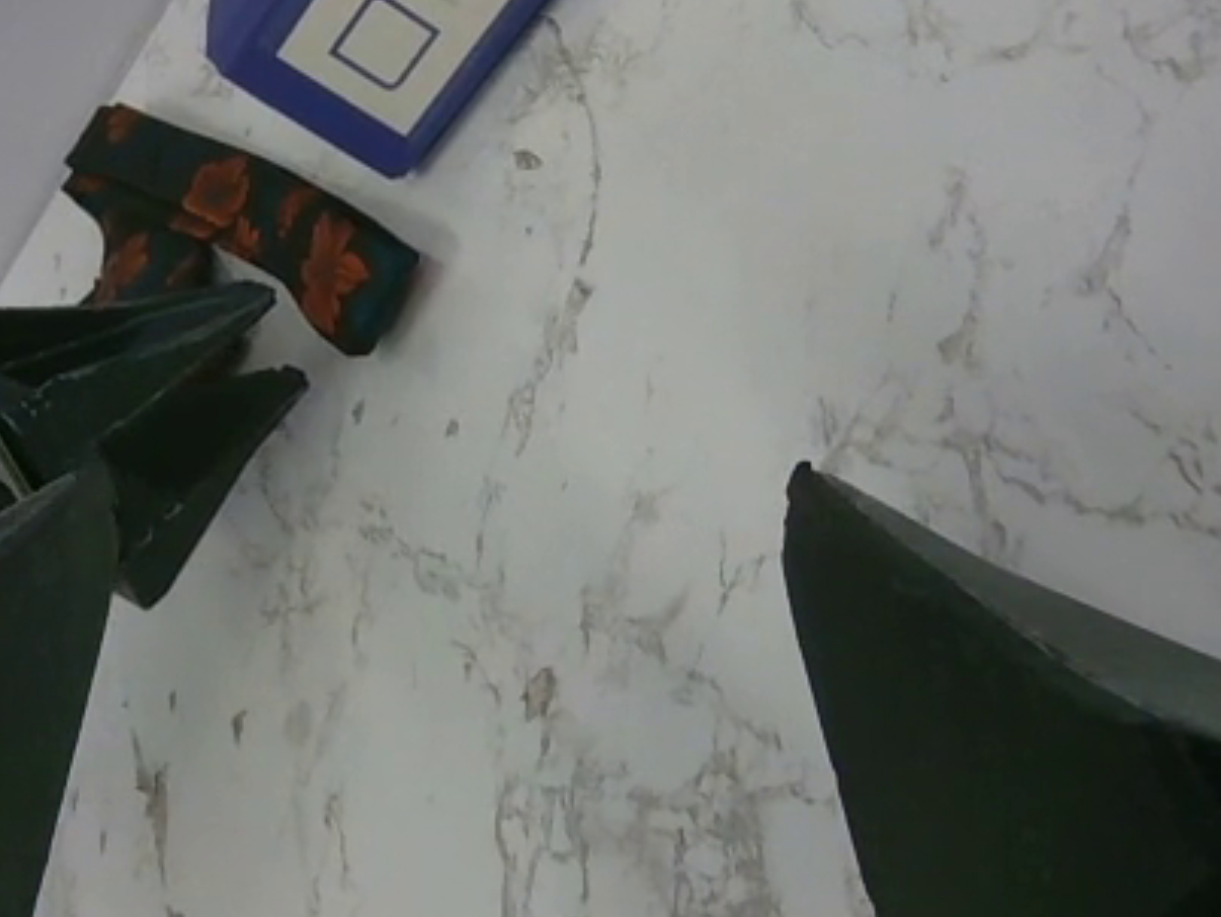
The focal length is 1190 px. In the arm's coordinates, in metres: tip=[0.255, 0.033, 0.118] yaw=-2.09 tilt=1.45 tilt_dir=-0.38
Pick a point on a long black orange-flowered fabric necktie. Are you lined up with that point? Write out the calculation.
Long black orange-flowered fabric necktie: pixel (168, 192)
Going straight down, the gripper lands at: (909, 653)
Offset right in the image ≈ -0.274 m
Offset up in the image ≈ 0.247 m
Image right, in the arm's axes = (cos(yaw), sin(yaw)) = (cos(-2.09), sin(-2.09)) = (-0.496, -0.868)
Image up, in the arm's axes = (-sin(yaw), cos(yaw)) = (0.868, -0.496)
Move = offset right × image right + offset up × image up = -0.274 × (-0.496, -0.868) + 0.247 × (0.868, -0.496) = (0.350, 0.115) m
Target = tip + move = (0.255, 0.033) + (0.350, 0.115) = (0.605, 0.148) m
Length of the move = √(0.350² + 0.115²) = 0.368 m
Lined up (within 0.02 m)? 0.368 ≥ 0.02, so no
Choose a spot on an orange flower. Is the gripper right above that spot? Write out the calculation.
Orange flower: pixel (335, 274)
Going straight down, the gripper lands at: (909, 653)
Offset right in the image ≈ -0.141 m
Offset up in the image ≈ 0.138 m
Image right, in the arm's axes = (cos(yaw), sin(yaw)) = (cos(-2.09), sin(-2.09)) = (-0.496, -0.868)
Image up, in the arm's axes = (-sin(yaw), cos(yaw)) = (0.868, -0.496)
Move = offset right × image right + offset up × image up = -0.141 × (-0.496, -0.868) + 0.138 × (0.868, -0.496) = (0.190, 0.054) m
Target = tip + move = (0.255, 0.033) + (0.190, 0.054) = (0.445, 0.087) m
Length of the move = √(0.190² + 0.054²) = 0.198 m
Lined up (within 0.02 m)? 0.198 ≥ 0.02, so no
